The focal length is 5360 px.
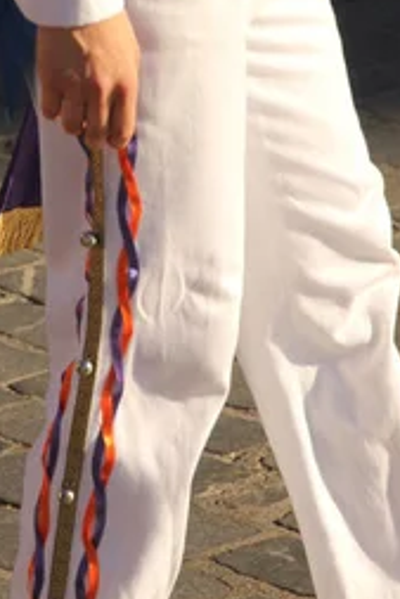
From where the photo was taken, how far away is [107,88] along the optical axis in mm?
5568

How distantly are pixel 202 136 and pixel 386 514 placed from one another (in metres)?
0.82

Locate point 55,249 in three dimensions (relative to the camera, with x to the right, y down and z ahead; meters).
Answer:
(-0.16, -0.06, 6.02)

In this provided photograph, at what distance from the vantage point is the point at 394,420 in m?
6.47

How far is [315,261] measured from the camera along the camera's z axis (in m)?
6.30

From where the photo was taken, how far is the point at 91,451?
5987 millimetres

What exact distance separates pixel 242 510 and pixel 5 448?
1.71ft

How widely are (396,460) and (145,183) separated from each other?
79 cm

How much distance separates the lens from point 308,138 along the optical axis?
6220mm

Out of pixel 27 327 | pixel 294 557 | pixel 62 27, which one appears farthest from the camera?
pixel 27 327

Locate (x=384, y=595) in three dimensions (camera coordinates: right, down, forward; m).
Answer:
(0.22, 0.36, 6.53)

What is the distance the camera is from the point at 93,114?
5.59m

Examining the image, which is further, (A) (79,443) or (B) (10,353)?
(B) (10,353)

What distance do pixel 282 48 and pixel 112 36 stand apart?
0.63 metres

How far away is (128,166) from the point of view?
5820 mm

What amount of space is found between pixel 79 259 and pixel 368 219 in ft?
1.70

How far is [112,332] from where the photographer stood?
594 cm

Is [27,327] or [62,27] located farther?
[27,327]

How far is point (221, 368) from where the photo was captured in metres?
6.05

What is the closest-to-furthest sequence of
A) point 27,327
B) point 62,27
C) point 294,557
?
point 62,27, point 294,557, point 27,327

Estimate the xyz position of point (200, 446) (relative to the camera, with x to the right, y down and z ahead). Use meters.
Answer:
(0.00, 0.17, 6.09)

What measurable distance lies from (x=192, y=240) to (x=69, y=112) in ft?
1.15

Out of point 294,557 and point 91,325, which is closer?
point 91,325
